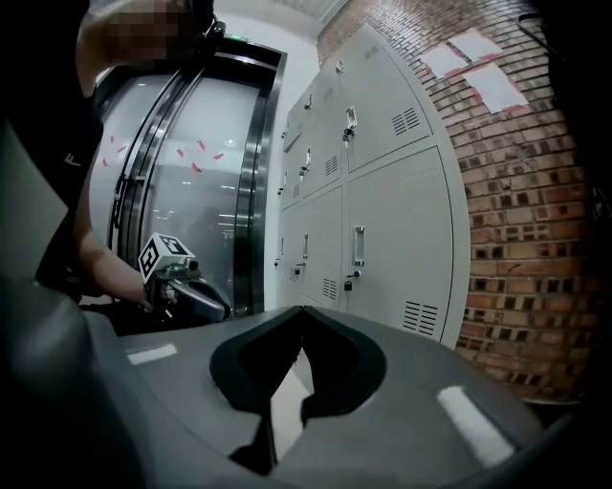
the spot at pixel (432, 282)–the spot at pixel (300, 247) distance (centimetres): 53.5
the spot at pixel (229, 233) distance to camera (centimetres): 100.4
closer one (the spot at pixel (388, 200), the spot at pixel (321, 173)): spot at pixel (388, 200)
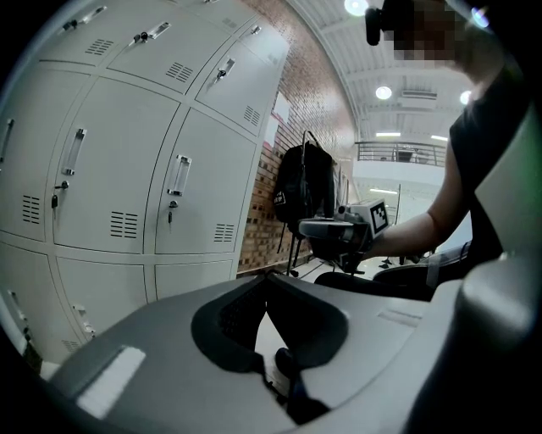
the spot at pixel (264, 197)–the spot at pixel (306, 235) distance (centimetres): 96.1
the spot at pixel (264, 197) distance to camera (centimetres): 115.4
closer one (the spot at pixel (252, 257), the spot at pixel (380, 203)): spot at pixel (380, 203)
